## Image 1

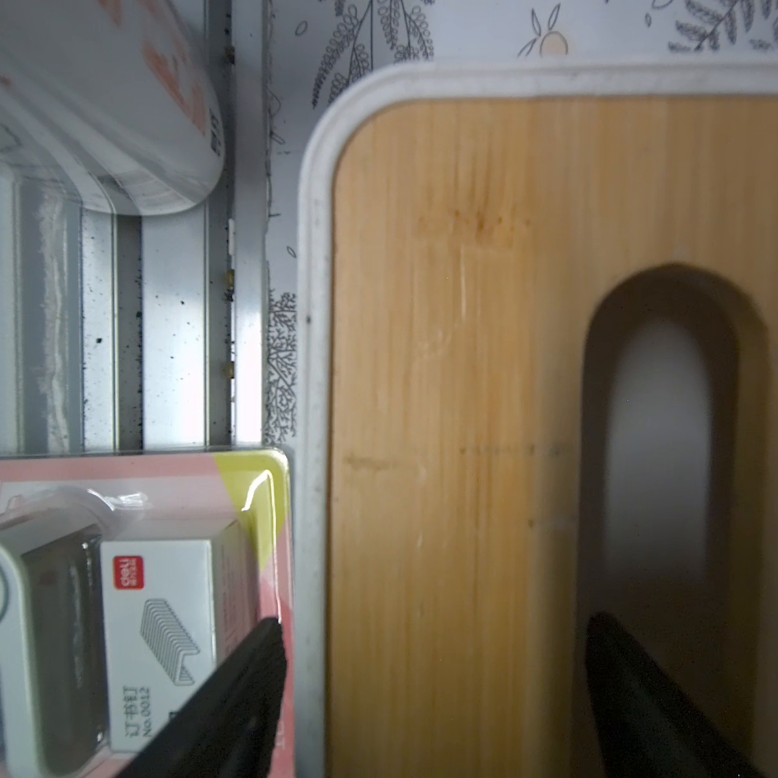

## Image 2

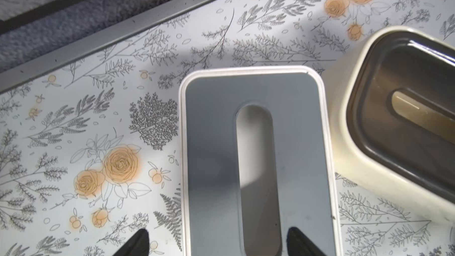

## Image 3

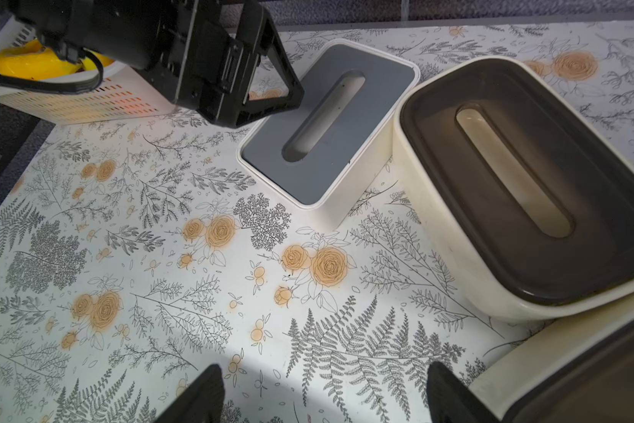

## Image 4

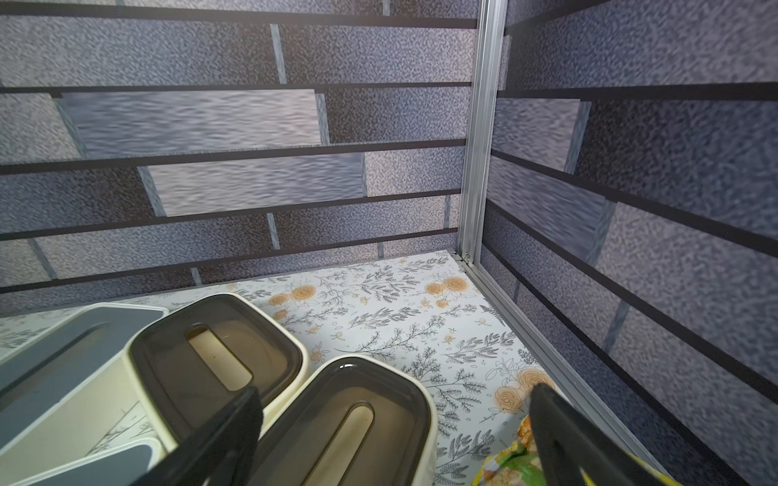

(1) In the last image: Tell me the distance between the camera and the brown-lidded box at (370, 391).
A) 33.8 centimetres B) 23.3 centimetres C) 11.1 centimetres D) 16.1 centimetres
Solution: B
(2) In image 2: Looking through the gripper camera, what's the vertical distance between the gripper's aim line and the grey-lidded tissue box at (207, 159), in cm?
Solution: up: 1.1 centimetres
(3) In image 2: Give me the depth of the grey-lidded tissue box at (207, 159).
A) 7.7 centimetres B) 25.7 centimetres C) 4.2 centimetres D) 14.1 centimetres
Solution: D
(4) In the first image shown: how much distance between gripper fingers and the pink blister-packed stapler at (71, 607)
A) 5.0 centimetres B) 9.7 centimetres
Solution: B
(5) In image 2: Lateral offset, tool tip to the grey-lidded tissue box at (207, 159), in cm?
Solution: left: 0.7 centimetres
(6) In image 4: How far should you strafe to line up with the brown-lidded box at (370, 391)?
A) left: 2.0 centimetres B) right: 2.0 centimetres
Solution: A
